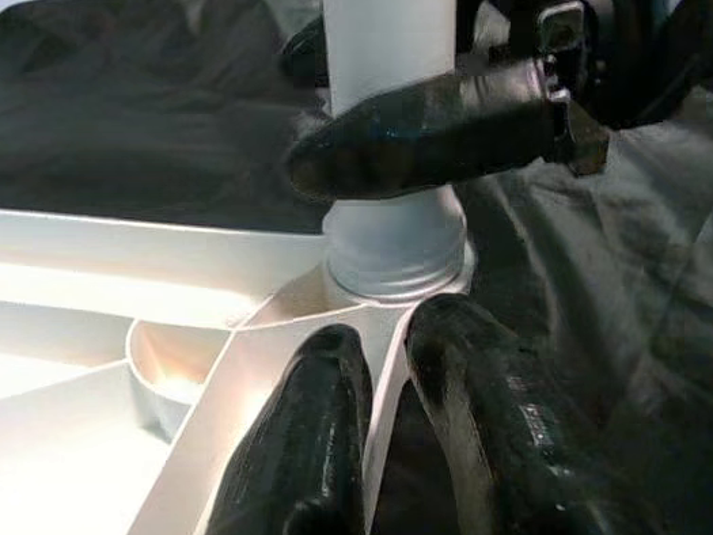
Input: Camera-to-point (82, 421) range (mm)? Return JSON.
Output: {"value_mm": 174}
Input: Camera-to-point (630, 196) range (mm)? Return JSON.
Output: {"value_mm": 273}
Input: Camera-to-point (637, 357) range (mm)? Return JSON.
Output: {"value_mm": 201}
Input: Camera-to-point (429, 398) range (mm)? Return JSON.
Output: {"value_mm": 92}
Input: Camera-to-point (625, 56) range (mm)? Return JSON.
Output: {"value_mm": 156}
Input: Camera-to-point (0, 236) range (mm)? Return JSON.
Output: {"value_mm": 239}
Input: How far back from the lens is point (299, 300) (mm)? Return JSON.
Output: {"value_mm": 201}
